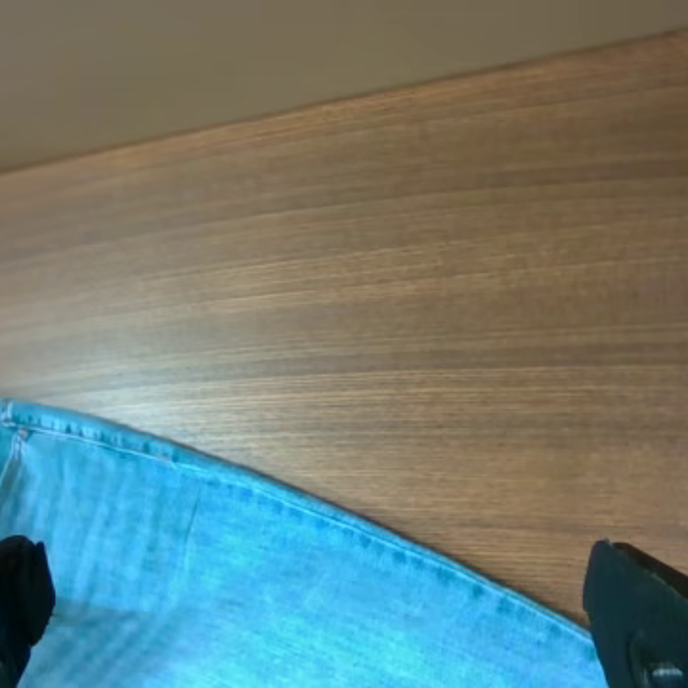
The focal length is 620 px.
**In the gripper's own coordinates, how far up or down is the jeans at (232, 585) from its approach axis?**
down by 24.7 cm

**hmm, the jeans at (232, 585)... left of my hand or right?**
left

